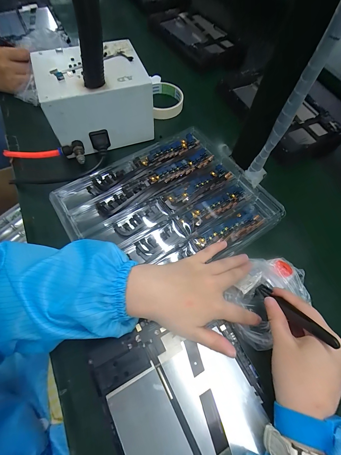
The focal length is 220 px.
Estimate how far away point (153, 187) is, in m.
0.319
